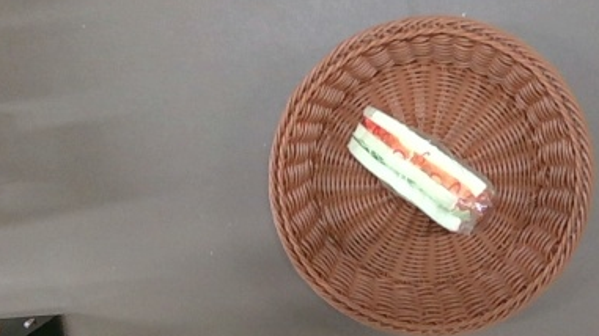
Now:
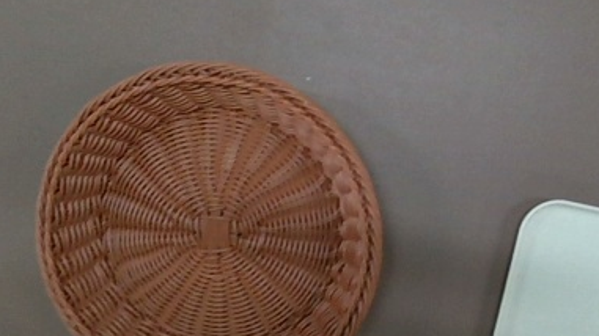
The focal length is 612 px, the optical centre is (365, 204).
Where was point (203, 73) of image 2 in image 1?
[386, 34]
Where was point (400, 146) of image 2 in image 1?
[563, 48]
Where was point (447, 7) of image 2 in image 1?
out of view
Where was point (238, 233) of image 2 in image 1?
hidden
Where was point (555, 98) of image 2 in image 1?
out of view
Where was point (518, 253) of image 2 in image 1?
out of view
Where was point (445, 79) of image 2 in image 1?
out of view
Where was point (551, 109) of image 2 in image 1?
out of view
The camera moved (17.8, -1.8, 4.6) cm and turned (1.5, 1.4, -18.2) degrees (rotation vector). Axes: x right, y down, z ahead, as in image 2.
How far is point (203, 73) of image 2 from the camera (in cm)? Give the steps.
Same point in image 1: (386, 34)
Lens distortion: small
Corrected for the turn = (386, 34) rotated by (-1.5, -1.4, 18.2) degrees = (420, 64)
Parallax in x = 420 − 203 = 217 px
Pixels from centre = 420 − 365 = 55 px
Depth = (focal length × move right − pixels from centre × move ahead) ÷ parallax = (612 × 17.8 − 55 × 4.6) ÷ 217 = (10893.6 − 253) ÷ 217 = 10640.6 ÷ 217 = 49.0 cm
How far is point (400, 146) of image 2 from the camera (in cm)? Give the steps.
Same point in image 1: (563, 48)
Lens distortion: small
Corrected for the turn = (563, 48) rotated by (-1.5, -1.4, 18.2) degrees = (582, 132)
Parallax in x = 582 − 400 = 182 px
Pixels from centre = 582 − 365 = 217 px
Depth = (focal length × move right − pixels from centre × move ahead) ÷ parallax = (612 × 17.8 − 217 × 4.6) ÷ 182 = (10893.6 − 998.2) ÷ 182 = 9895.4 ÷ 182 = 54.4 cm
